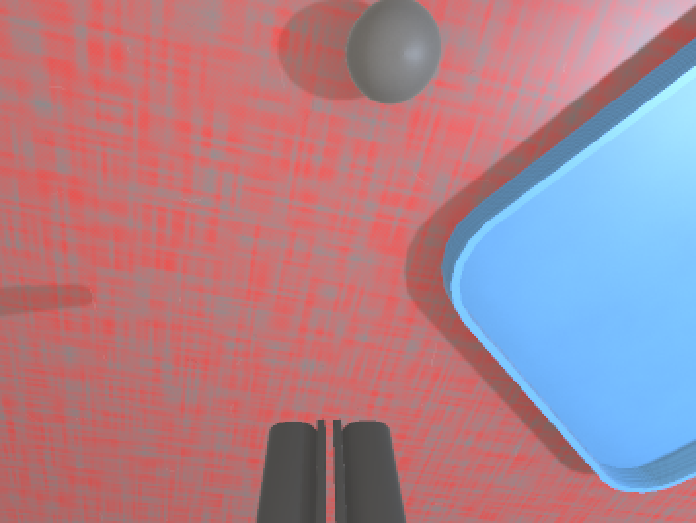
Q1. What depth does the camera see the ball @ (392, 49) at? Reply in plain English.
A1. Depth: 131 mm.

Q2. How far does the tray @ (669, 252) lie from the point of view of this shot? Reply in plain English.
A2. 194 mm.

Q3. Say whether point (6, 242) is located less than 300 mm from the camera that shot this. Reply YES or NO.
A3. YES

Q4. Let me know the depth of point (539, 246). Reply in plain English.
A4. Point (539, 246) sits about 189 mm away.

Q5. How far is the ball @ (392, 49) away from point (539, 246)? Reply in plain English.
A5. Close to 103 mm.

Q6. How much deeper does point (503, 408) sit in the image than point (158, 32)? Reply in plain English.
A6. Approximately 80 mm.

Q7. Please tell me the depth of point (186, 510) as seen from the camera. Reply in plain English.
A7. It's about 248 mm away.

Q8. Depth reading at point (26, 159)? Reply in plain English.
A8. That's 162 mm.

